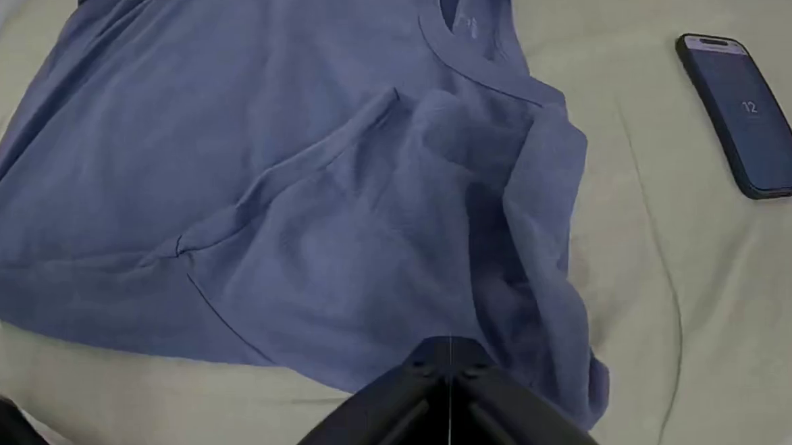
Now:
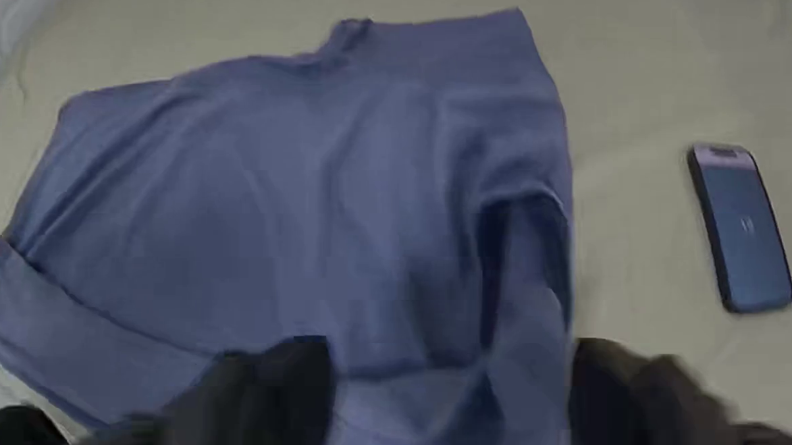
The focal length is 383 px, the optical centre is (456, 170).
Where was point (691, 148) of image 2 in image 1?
[679, 38]
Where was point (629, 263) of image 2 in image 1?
[630, 144]
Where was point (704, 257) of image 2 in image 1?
[710, 140]
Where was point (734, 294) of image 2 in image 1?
[749, 177]
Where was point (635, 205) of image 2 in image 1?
[627, 89]
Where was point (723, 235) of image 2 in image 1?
[726, 117]
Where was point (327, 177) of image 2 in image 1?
[287, 84]
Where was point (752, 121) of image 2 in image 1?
[737, 18]
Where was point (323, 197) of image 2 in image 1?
[283, 103]
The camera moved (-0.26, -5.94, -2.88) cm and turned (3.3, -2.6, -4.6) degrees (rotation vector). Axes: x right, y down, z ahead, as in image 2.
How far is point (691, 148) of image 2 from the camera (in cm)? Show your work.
In image 1: (679, 38)
Lens distortion: too large to triangulate
Depth by eye ≈ 30.1 cm
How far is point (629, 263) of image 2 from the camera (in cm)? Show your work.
In image 1: (630, 144)
Lens distortion: too large to triangulate
Depth by eye ≈ 24.8 cm
